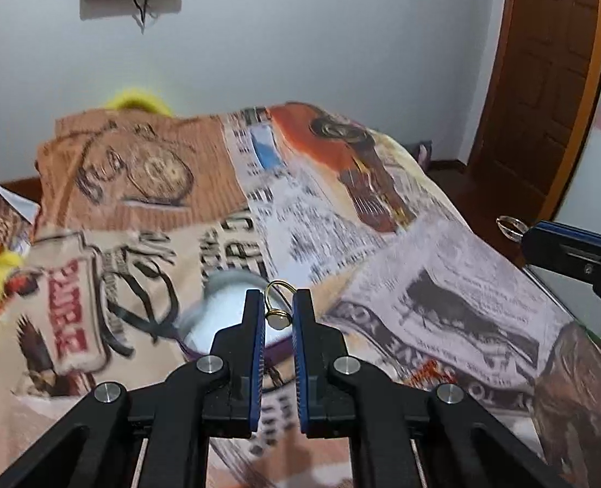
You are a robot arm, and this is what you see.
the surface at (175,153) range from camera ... 61.1 centimeters
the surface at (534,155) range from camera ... 159.1 centimeters
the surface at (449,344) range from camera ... 27.0 centimeters
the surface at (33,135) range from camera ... 103.4 centimeters
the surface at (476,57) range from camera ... 172.2 centimeters
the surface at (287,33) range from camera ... 125.3 centimeters
